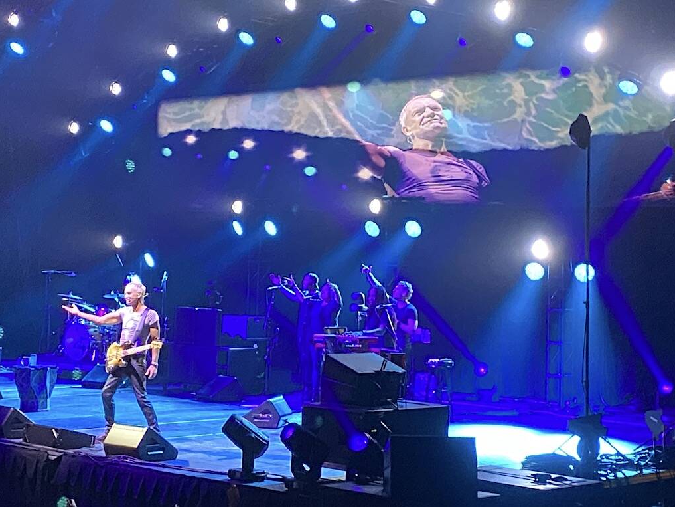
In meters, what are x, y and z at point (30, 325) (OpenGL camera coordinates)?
(-6.85, -1.60, -20.71)

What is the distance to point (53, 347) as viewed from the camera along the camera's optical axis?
2015 centimetres

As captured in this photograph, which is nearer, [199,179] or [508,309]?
[508,309]

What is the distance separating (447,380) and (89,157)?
9.66 m

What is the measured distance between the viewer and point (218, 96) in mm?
17825

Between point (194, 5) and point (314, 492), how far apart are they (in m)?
9.82

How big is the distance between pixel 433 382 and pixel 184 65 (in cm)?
751

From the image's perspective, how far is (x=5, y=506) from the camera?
900cm

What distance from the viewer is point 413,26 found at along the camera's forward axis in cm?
1489

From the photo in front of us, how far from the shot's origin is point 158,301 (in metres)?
18.9

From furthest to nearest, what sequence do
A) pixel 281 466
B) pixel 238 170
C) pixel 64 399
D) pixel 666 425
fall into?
pixel 238 170 → pixel 64 399 → pixel 666 425 → pixel 281 466

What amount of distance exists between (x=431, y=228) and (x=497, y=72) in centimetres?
295

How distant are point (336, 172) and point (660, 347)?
6137 mm

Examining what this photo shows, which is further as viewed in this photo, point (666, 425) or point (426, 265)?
point (426, 265)

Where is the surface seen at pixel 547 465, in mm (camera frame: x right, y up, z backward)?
(1732, -1748, -7744)

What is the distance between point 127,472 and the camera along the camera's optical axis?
7.88 m

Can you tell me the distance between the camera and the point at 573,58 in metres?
13.4

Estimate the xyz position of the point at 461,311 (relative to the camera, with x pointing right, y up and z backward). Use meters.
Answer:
(2.09, -0.97, -15.74)

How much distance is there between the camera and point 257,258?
17556 mm

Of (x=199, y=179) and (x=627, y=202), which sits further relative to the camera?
(x=199, y=179)

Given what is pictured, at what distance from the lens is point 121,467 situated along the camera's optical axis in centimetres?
796

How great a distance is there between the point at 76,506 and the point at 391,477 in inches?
133

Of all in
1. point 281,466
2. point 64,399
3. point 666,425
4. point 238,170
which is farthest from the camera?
point 238,170
